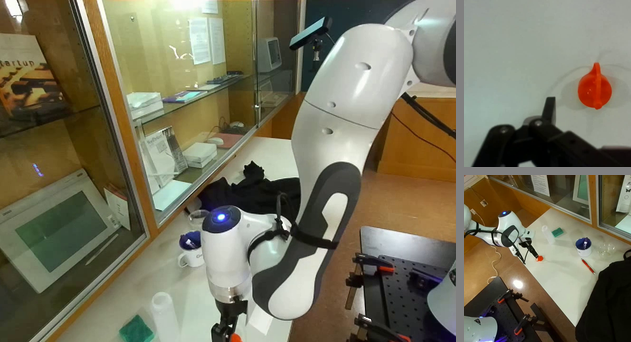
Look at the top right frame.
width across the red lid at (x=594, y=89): 1.7 in
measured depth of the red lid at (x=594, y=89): 8.9 in
